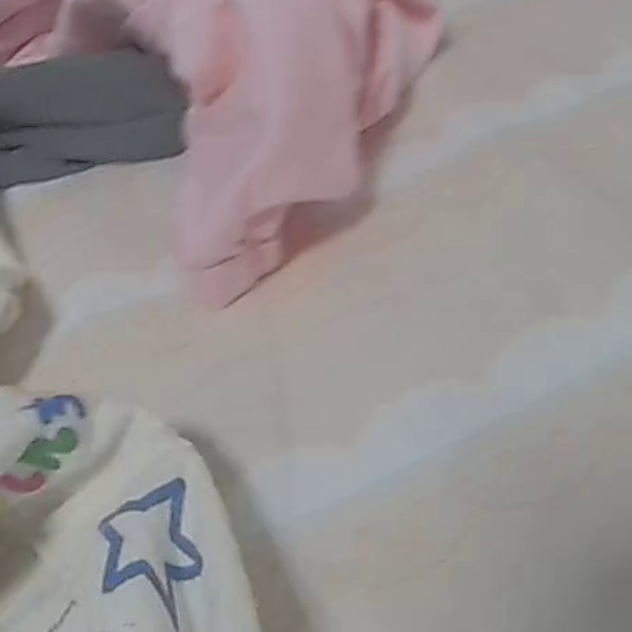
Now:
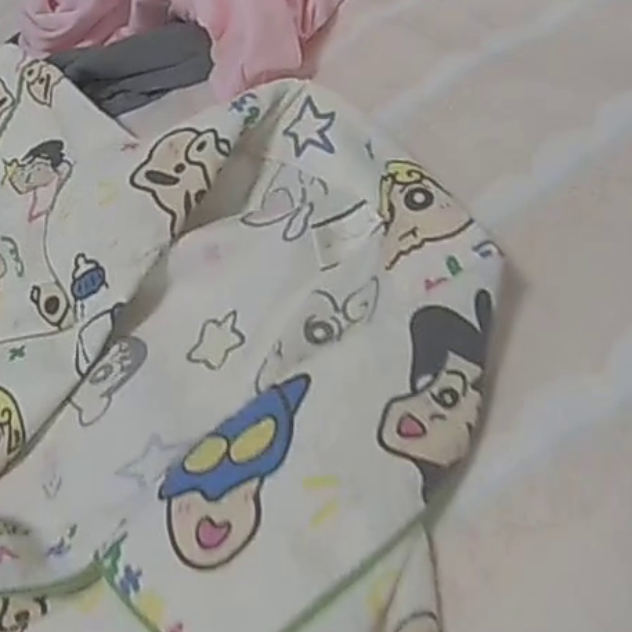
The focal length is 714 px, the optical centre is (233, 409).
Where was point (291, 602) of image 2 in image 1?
out of view
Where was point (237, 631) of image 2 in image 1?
out of view
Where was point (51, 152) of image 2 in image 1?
out of view
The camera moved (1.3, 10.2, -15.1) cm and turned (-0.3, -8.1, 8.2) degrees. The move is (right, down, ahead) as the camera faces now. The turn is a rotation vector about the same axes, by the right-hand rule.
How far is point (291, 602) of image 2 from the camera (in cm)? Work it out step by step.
Match in image 1: out of view, so can't triangulate
Depth by eye ≈ 16.2 cm
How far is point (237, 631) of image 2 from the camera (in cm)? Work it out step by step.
Match in image 1: out of view, so can't triangulate
Depth by eye ≈ 16.4 cm
